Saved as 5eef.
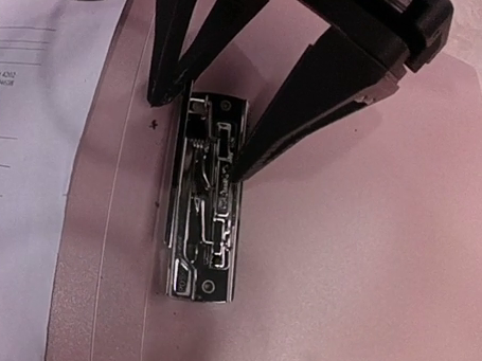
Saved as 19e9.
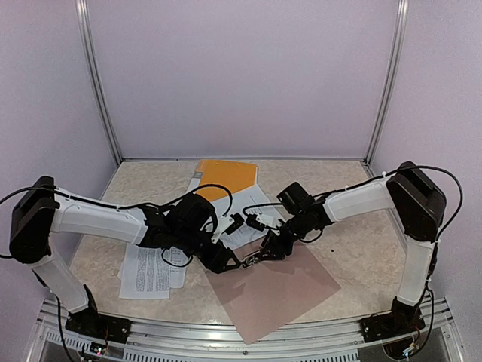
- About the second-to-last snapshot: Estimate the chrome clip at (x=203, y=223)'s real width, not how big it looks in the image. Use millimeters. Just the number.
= 31
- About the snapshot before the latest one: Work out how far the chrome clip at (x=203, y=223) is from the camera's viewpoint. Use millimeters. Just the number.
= 158
